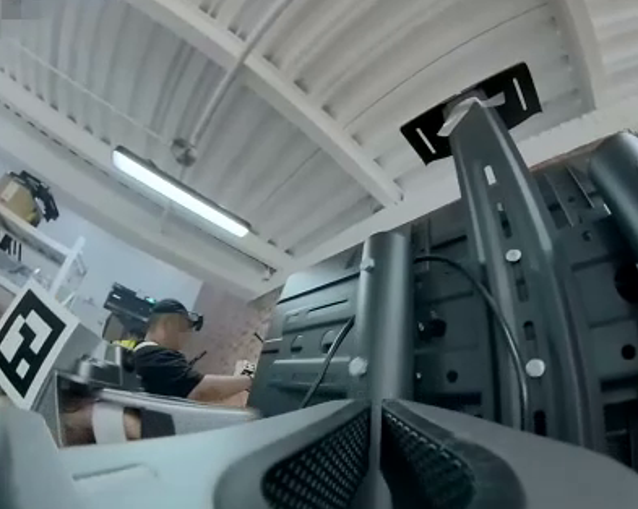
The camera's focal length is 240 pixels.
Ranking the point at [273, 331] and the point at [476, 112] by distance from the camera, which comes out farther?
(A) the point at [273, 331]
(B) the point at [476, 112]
A
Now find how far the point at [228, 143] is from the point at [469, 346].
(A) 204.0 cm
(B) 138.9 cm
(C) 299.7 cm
A
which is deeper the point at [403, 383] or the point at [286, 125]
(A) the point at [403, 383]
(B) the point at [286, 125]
B
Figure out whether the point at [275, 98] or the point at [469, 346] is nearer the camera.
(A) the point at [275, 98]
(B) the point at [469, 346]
B
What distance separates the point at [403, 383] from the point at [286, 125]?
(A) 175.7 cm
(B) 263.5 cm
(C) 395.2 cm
A
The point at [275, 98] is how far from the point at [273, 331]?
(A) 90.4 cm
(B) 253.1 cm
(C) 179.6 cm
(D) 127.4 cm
D
